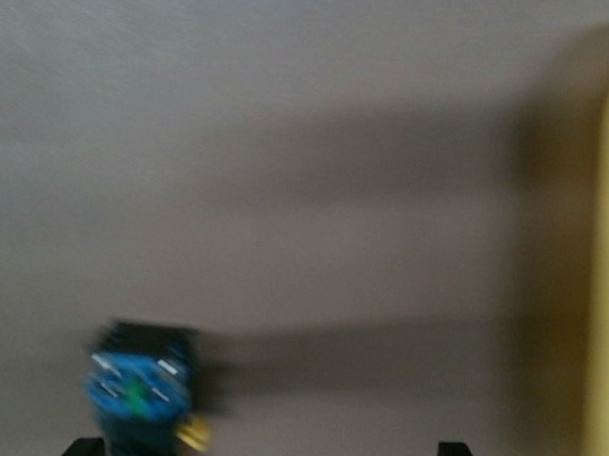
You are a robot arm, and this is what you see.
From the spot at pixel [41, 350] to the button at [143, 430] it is 5.9 cm.
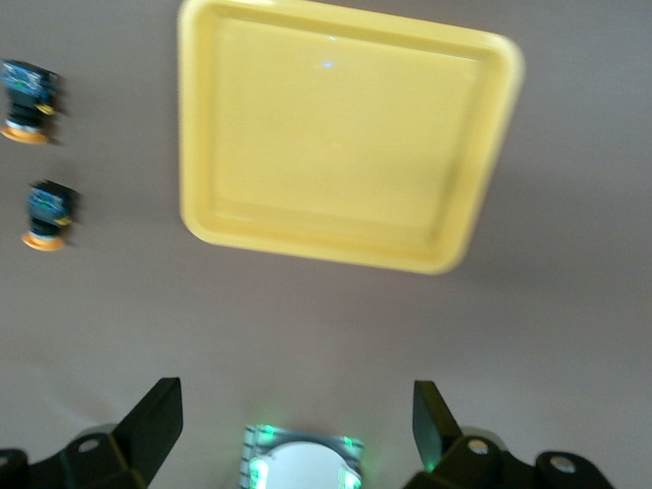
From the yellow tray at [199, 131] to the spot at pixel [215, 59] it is 7.6 cm.
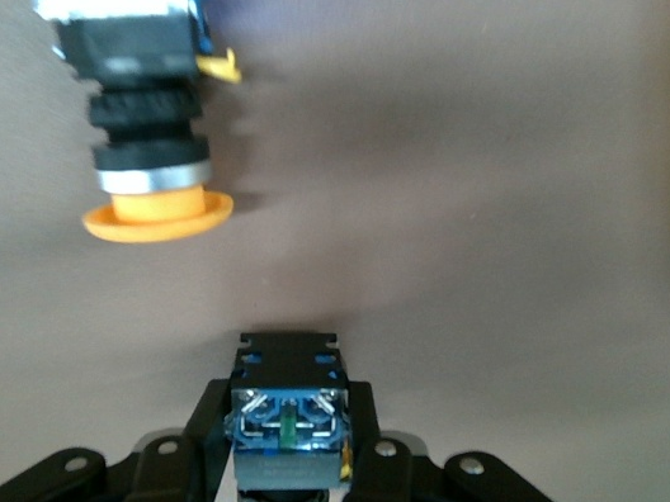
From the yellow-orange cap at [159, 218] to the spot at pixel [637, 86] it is 14.6 cm.
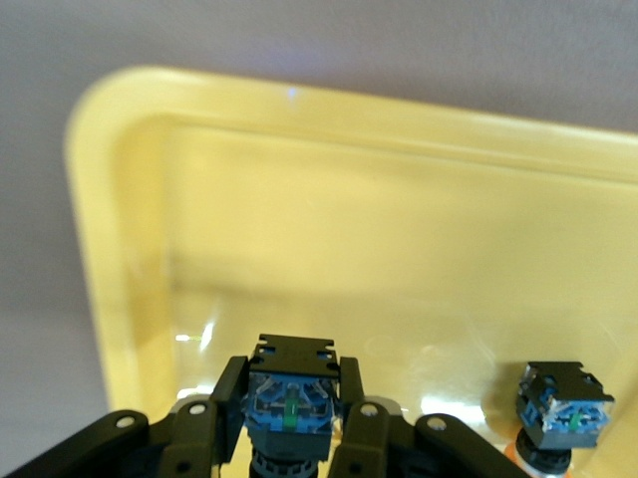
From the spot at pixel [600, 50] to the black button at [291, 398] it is 17.9 cm.
